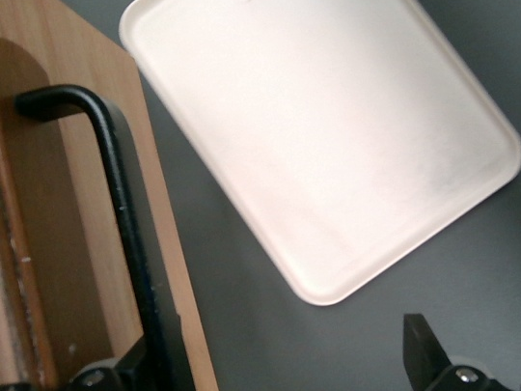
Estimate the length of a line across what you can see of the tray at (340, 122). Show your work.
Real size ~ 27.4 cm
Edge pixels: (210, 169), (426, 16)
Size in the image = sqrt((426 - 210)**2 + (169 - 16)**2) = 265 px
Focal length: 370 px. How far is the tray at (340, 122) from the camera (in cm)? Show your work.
Distance from the camera = focal length * real size / size in the image = 370 * 27.4 / 265 = 38.3 cm
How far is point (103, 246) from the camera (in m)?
0.16
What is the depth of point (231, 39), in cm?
39.3
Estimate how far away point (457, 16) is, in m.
0.38
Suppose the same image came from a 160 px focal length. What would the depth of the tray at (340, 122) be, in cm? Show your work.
Distance from the camera = focal length * real size / size in the image = 160 * 27.4 / 265 = 16.5 cm
